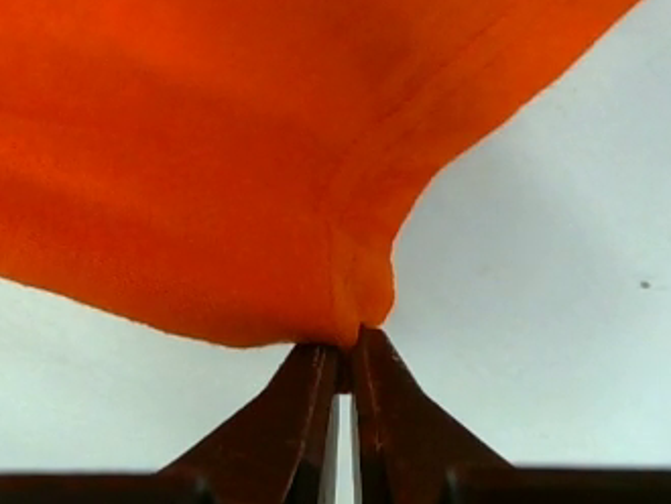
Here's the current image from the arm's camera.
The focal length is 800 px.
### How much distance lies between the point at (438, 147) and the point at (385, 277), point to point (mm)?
about 36mm

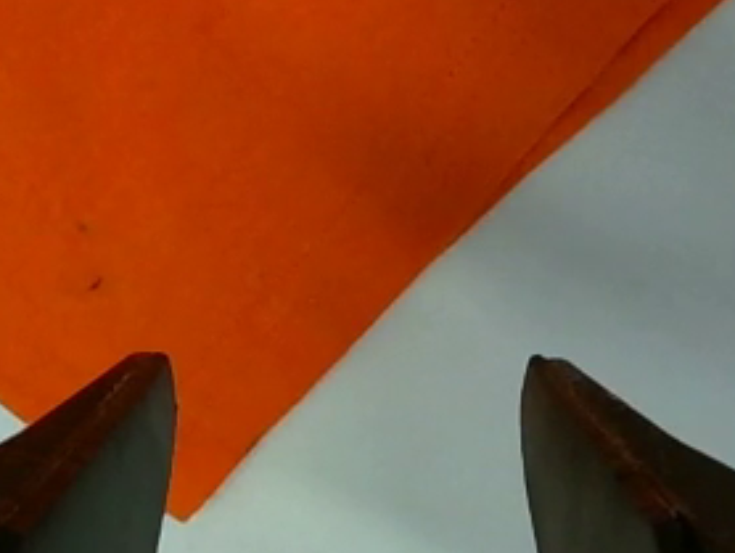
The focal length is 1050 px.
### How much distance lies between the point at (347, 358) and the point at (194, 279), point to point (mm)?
about 36mm

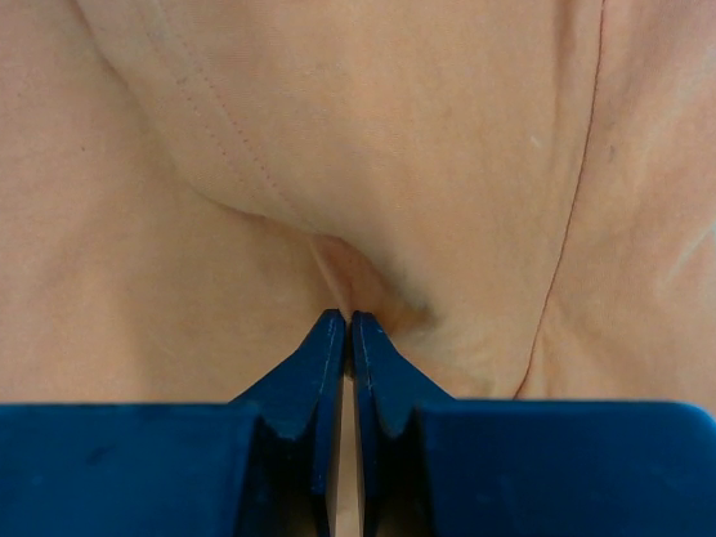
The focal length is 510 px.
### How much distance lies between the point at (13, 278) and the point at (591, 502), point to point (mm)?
about 167mm

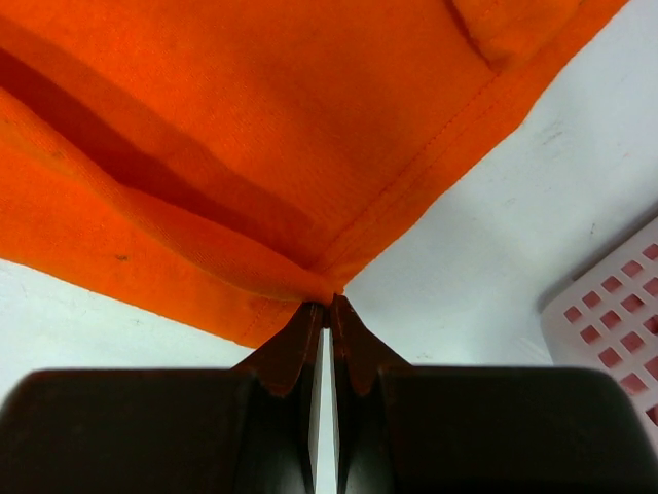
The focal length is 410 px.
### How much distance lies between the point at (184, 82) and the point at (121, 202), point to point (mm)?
about 40mm

